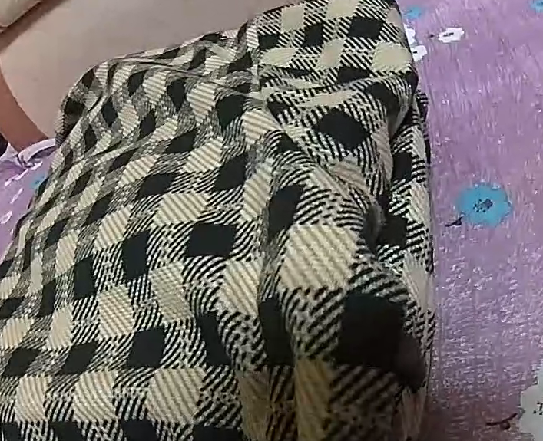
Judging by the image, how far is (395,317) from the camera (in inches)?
3.19

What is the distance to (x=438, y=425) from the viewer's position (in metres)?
0.133

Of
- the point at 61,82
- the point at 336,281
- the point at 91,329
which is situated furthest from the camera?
the point at 61,82

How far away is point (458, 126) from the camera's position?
8.68 inches

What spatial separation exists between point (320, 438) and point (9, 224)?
0.496m

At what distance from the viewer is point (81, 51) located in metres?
0.516

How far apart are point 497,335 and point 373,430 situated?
0.287ft

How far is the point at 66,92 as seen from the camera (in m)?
0.547

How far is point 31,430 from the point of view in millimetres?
119

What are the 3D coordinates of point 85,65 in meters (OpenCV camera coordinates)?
(-0.220, -0.198, 0.525)

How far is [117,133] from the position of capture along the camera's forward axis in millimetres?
224

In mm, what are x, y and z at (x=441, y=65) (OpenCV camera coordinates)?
(99, -97, 262)

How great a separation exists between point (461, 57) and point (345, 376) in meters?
0.243

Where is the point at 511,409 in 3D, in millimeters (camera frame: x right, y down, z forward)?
(76, 55, 124)

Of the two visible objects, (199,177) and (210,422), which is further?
(199,177)

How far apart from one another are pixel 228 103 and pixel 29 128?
0.541 metres

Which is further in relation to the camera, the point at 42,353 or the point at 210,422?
the point at 42,353

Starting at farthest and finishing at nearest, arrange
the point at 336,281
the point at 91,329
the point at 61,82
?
the point at 61,82
the point at 91,329
the point at 336,281

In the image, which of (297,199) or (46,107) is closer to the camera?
(297,199)

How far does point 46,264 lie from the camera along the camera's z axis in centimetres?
17.4

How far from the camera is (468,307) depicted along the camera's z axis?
157 mm

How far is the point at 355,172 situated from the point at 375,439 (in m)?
0.067

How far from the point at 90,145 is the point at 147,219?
127 mm
